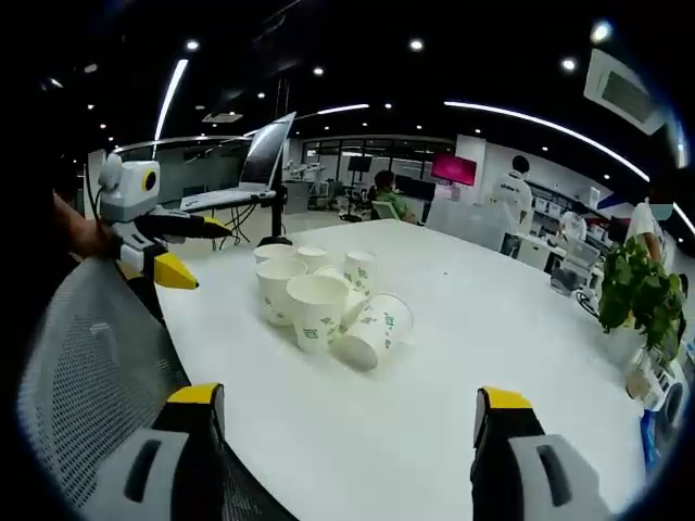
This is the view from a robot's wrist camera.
Tell me the distance between the camera and pixel column 293, row 369. (in millimeters) -> 255 millimetres
Let me know the depth of pixel column 464, row 111. (in millimeters) -> 3081 millimetres
How far away does pixel column 230, row 310 sit from the point where this was shot, in millimeters? -> 342 millimetres
Quick one: depth of pixel column 379, row 251, in millimeters? -> 715 millimetres
Tell me if pixel column 174, row 189 is nearer to the camera than 2000 millimetres. -> no
Looking at this photo, what's the depth of pixel column 515, row 213, in millimeters? -> 1817 millimetres
Pixel column 379, row 251 from pixel column 515, row 213, distance, in millimeters? -> 2028 millimetres
So is pixel column 302, row 335 further from the camera than 600 millimetres, would you say? -> no
